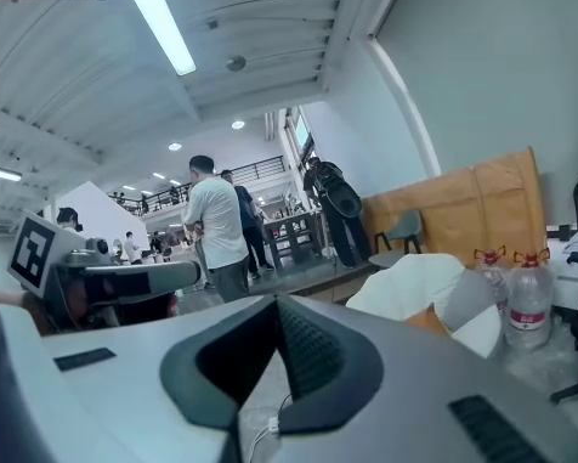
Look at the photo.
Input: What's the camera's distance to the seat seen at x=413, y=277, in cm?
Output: 107.1
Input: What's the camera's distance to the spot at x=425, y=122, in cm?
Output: 123.1
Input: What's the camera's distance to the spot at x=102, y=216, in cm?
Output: 319.2
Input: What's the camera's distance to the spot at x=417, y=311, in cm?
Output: 101.8
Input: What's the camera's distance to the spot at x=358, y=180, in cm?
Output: 239.9
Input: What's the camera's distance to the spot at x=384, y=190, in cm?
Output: 193.6
